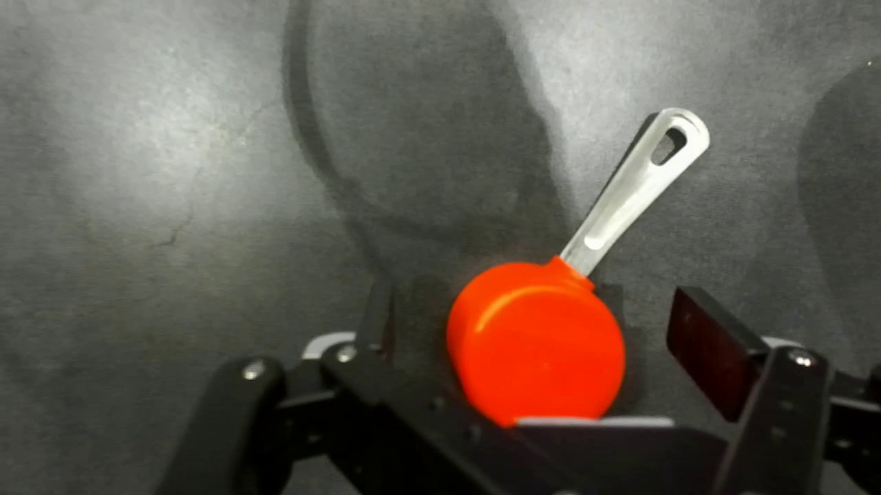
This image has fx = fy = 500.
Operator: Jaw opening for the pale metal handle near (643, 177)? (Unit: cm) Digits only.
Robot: 1.7
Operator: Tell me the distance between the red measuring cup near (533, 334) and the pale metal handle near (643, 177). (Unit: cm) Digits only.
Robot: 7.6
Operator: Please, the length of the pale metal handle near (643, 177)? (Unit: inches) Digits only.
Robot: 2.7
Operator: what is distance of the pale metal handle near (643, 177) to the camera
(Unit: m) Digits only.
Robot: 0.181
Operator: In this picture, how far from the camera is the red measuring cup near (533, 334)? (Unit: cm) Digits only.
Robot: 14.8
